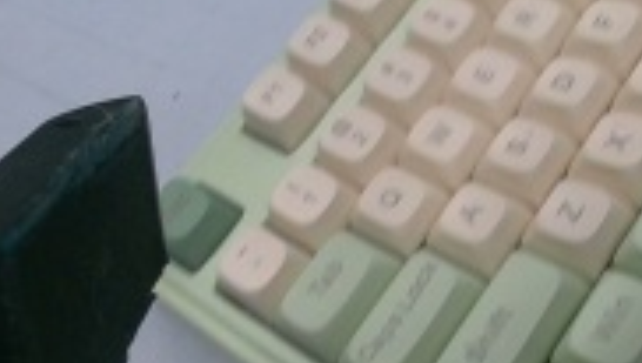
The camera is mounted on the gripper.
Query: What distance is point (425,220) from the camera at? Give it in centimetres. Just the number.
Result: 16.7
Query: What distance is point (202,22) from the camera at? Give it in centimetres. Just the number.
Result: 30.1
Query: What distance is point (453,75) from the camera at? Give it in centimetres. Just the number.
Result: 18.7
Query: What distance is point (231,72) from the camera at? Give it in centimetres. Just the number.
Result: 27.5
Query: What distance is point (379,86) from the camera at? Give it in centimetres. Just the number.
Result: 18.6
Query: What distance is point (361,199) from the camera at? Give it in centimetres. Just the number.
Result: 17.3
